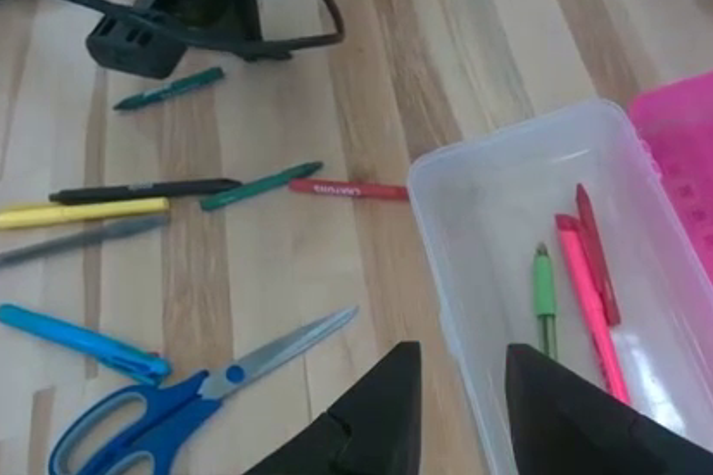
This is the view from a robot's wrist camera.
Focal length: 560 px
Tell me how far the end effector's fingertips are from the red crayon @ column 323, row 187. 28.1 cm
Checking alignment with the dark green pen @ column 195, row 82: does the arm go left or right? Left
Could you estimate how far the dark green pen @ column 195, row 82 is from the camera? 42.5 cm
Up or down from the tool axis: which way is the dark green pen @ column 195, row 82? Up
